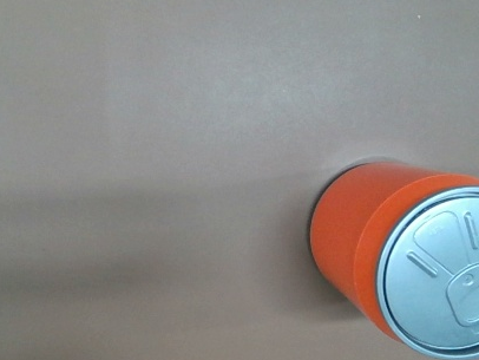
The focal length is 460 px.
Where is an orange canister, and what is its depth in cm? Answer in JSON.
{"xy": [439, 255], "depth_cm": 41.3}
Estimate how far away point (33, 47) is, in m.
0.558
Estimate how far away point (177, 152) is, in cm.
58.8
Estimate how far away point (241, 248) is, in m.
0.615
